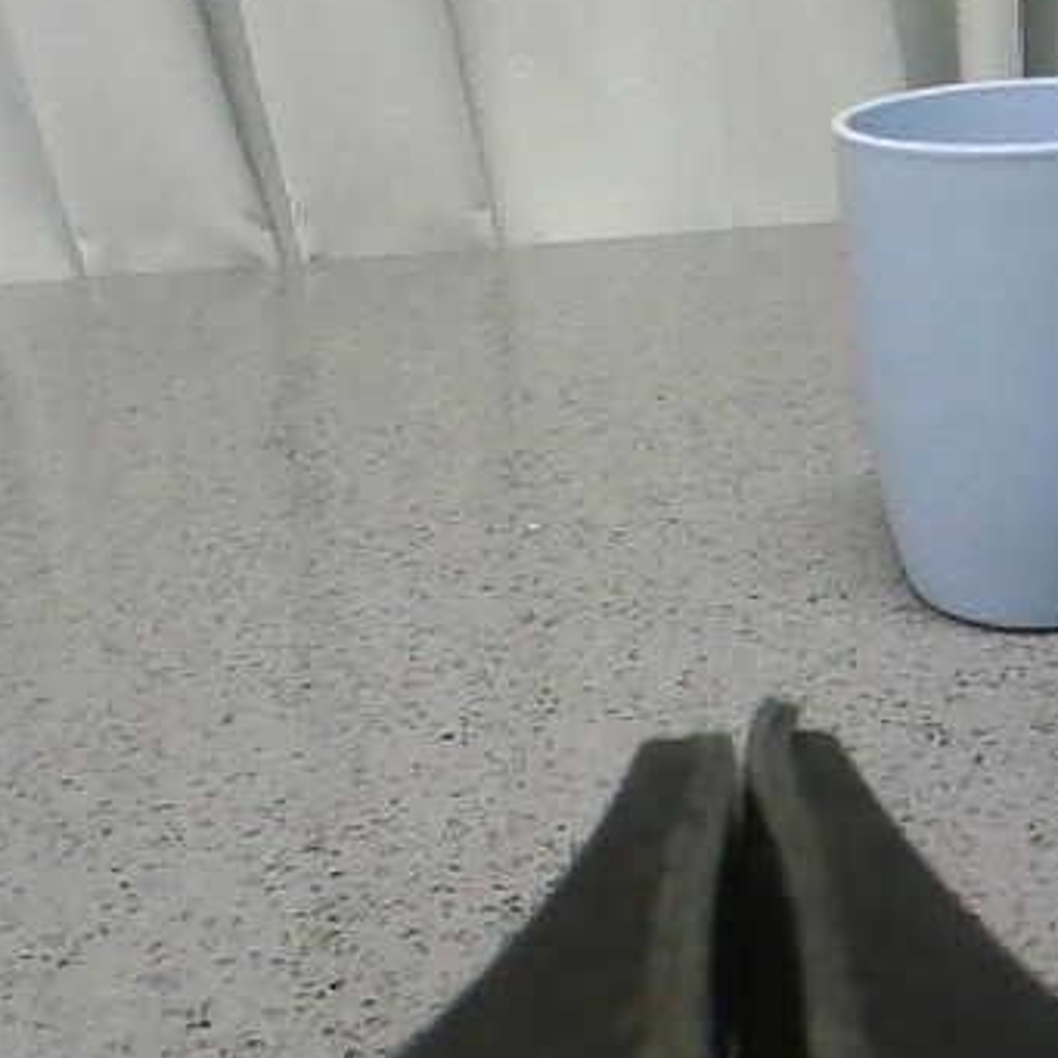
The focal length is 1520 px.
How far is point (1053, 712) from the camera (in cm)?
29.5
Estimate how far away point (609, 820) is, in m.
0.104
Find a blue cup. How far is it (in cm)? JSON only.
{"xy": [1034, 345], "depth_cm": 28.7}
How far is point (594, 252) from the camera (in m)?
0.651
